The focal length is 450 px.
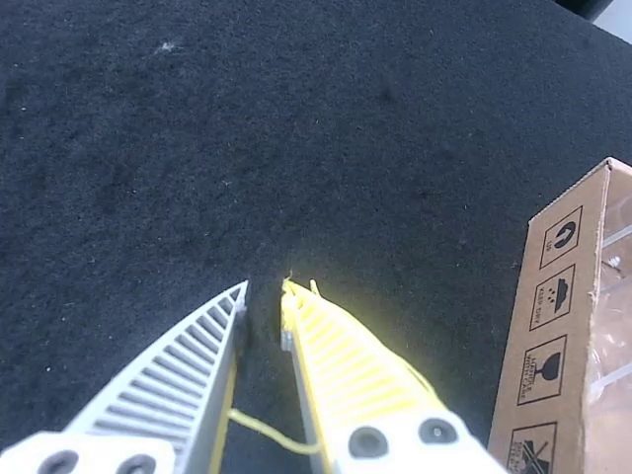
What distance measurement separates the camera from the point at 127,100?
0.700ft

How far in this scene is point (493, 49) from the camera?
0.296 metres

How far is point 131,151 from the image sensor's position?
20.0cm

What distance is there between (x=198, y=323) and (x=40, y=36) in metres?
0.192

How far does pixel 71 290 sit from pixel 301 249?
0.090 m

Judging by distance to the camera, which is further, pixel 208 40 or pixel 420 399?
pixel 208 40

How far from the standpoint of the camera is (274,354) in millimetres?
169

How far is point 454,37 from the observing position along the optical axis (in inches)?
11.63

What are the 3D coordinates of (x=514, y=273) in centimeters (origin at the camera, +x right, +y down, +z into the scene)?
(9.8, 1.9, 21.0)

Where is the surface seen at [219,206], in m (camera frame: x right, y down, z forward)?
(-0.037, -0.011, 0.195)

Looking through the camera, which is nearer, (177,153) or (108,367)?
(108,367)

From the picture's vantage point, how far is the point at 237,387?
161 mm

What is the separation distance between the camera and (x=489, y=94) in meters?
0.272

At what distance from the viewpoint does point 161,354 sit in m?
0.105

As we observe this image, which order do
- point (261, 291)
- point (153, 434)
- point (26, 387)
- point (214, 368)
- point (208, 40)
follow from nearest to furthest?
1. point (153, 434)
2. point (214, 368)
3. point (26, 387)
4. point (261, 291)
5. point (208, 40)

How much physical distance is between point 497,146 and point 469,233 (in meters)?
0.065

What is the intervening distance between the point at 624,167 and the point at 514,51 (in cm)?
15.2
